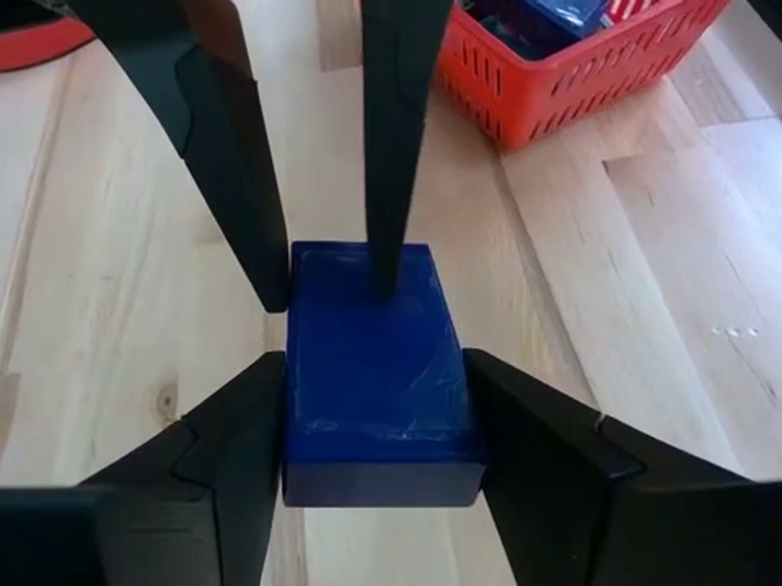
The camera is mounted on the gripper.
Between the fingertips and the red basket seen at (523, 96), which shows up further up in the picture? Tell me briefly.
The red basket seen at (523, 96) is further up in the picture.

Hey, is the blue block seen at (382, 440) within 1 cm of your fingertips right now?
no

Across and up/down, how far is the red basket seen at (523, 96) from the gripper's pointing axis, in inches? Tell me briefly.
Shift 2.3 in to the right and 2.1 in up.

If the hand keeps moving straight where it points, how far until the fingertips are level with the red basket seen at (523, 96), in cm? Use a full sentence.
Measured along the approach axis, the fingertips are short of the red basket seen at (523, 96) by 10.9 cm.

